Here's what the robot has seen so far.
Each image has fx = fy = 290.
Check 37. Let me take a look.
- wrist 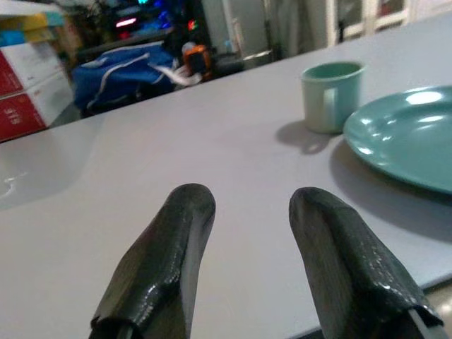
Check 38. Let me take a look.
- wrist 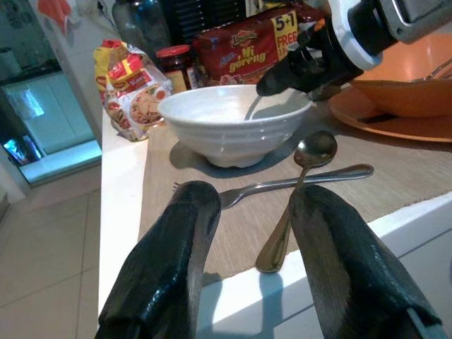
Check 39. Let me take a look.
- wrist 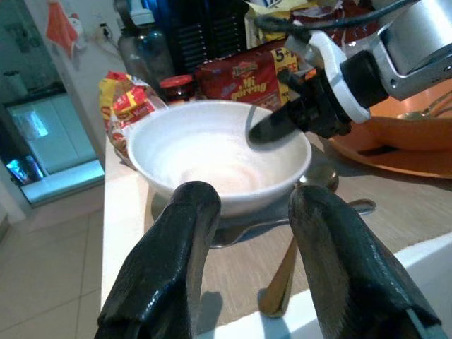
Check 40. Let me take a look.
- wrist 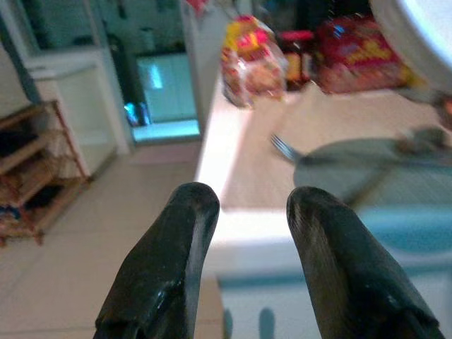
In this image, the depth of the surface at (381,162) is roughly 28 centimetres.
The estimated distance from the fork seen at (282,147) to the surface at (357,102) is 22 centimetres.
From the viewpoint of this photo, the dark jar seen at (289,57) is 55 centimetres away.
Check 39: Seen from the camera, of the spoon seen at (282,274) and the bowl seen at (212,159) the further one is the bowl.
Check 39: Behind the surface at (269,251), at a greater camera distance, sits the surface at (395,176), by 5 centimetres.
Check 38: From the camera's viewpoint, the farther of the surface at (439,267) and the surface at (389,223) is the surface at (439,267).
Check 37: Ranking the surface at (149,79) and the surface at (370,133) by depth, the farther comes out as the surface at (149,79).
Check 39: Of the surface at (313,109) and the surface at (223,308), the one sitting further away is the surface at (313,109).
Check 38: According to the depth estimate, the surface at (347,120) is 34 centimetres from the camera.
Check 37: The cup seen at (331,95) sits 35 centimetres from the camera.
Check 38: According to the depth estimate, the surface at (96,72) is 49 centimetres from the camera.
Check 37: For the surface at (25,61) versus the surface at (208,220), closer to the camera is the surface at (208,220).
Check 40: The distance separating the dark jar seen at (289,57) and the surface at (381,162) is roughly 35 centimetres.
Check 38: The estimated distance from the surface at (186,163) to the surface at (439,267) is 29 centimetres.
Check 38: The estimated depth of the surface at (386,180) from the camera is 25 centimetres.
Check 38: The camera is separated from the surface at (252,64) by 50 centimetres.
